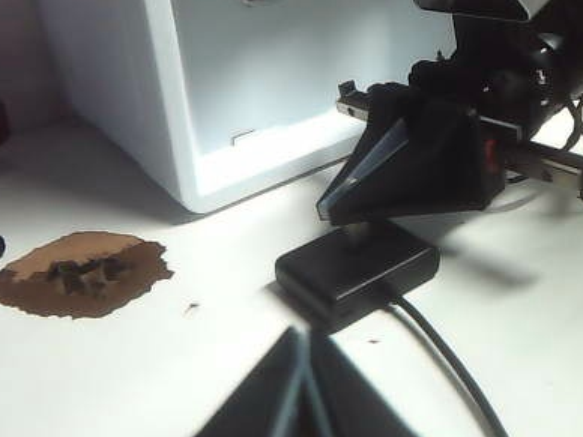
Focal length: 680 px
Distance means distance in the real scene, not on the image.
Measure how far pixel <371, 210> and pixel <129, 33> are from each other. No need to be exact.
19 cm
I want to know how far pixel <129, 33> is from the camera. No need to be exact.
42 cm
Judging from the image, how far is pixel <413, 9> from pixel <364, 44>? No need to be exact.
5 cm
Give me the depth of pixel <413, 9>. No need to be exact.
51 cm
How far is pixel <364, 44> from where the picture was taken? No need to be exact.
50 cm
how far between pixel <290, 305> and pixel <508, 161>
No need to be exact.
13 cm
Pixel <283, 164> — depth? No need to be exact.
46 cm
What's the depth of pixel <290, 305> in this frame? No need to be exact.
36 cm
